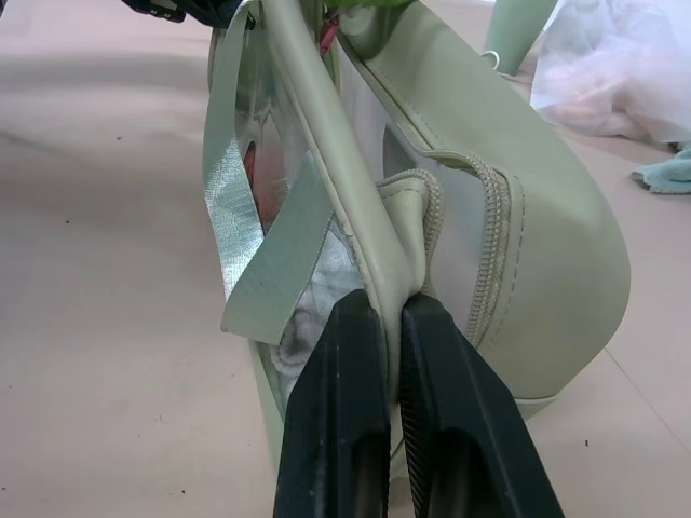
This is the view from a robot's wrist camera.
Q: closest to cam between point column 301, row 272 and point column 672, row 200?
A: point column 301, row 272
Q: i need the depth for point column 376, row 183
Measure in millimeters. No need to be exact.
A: 101 mm
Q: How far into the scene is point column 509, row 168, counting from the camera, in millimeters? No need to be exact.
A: 104 mm
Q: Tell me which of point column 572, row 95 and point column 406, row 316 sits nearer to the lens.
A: point column 406, row 316
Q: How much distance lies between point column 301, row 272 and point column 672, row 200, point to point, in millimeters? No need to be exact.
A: 428 mm
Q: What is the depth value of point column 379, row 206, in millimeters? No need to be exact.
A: 87 mm
